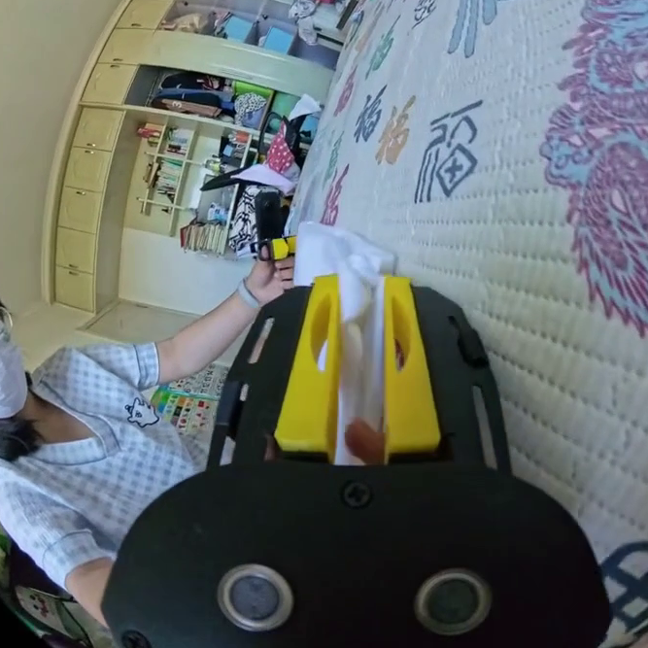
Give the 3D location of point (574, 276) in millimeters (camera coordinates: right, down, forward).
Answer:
(76, -12, 60)

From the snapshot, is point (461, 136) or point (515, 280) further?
point (461, 136)

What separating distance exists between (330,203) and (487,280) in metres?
0.300

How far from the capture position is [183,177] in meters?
2.263

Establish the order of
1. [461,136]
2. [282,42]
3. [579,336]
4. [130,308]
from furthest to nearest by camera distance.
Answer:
[130,308] > [282,42] > [461,136] > [579,336]

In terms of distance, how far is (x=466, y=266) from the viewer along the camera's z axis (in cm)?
10.9

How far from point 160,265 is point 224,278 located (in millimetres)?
723

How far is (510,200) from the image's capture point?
0.085m

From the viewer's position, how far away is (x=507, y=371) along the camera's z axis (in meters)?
0.084

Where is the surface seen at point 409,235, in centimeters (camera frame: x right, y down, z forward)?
(5.3, -5.4, 15.8)

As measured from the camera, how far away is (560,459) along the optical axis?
0.059 meters

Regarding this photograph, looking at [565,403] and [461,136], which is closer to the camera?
[565,403]

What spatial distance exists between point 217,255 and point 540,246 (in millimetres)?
2881

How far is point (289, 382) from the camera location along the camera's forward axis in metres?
0.078

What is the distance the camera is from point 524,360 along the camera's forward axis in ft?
0.255

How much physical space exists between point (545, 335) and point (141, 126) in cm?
328.0

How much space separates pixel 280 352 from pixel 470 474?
0.205 feet

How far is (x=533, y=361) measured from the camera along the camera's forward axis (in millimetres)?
74

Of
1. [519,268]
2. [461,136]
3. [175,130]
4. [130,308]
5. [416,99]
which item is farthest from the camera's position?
[130,308]

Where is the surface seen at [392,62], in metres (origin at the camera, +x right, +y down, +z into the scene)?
(0.069, -0.295, 0.213)

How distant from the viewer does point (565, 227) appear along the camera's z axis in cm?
6.2

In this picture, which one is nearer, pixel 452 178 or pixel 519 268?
pixel 519 268

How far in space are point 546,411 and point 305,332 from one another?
3.29 inches
